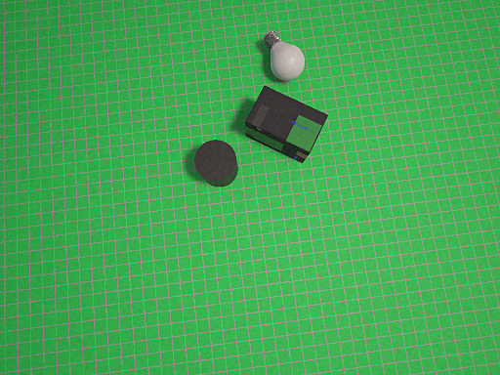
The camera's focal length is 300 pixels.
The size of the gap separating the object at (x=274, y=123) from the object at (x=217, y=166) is 0.027 meters.
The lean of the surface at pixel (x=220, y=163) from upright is 90 deg.
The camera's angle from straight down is 9 deg.
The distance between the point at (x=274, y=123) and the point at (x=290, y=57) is 0.080 meters.
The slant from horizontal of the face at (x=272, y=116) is 0 deg.
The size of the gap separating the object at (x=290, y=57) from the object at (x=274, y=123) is 0.030 meters.
